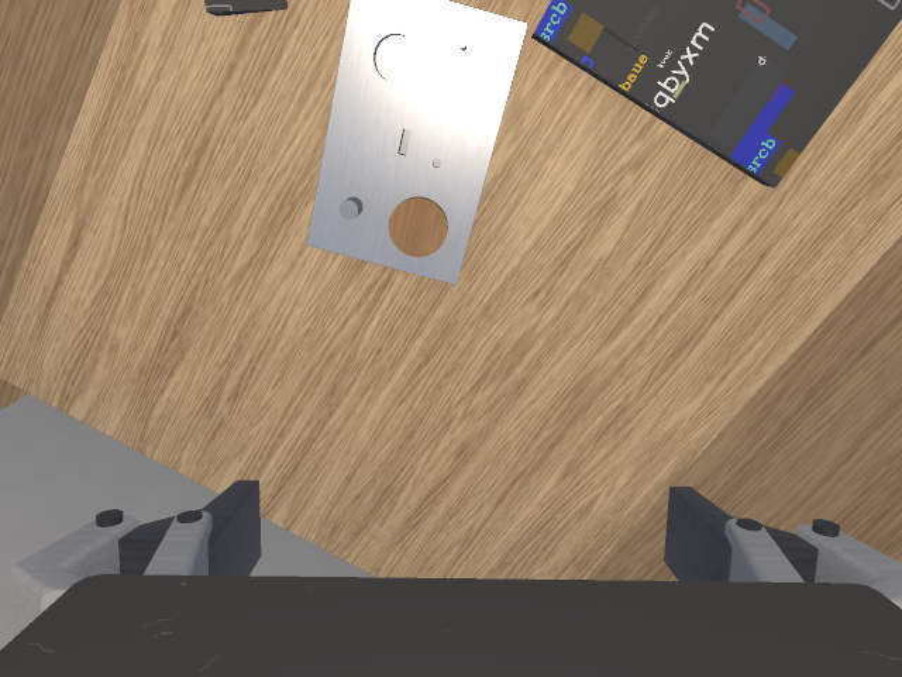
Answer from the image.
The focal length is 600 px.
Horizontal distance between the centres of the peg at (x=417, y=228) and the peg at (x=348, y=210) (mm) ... 53 mm
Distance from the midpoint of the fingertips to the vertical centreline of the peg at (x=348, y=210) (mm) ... 99 mm
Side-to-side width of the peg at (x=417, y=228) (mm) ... 46 mm
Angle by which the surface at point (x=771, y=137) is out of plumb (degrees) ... 90 deg
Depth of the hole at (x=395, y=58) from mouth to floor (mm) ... 10 mm
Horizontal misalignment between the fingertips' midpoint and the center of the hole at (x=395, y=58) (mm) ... 144 mm
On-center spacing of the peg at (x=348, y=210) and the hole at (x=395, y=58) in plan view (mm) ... 111 mm
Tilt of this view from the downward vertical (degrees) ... 20 deg
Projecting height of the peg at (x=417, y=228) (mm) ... 8 mm
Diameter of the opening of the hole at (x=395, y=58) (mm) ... 33 mm
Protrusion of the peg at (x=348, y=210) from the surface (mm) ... 20 mm
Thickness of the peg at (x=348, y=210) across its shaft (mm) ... 15 mm
